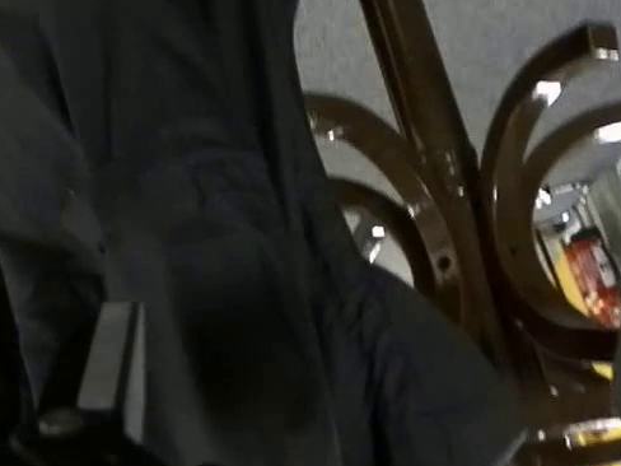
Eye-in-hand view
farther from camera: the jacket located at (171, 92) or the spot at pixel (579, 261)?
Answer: The spot at pixel (579, 261)
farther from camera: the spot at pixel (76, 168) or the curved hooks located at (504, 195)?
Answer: The curved hooks located at (504, 195)
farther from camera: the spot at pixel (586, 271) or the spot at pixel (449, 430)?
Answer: The spot at pixel (586, 271)
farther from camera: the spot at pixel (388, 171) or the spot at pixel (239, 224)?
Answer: The spot at pixel (388, 171)
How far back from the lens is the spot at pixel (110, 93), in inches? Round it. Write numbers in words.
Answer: Twelve inches
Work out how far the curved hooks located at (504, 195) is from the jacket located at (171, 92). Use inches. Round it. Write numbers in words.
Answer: Eleven inches
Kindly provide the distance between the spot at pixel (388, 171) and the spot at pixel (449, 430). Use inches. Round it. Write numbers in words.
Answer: Eight inches
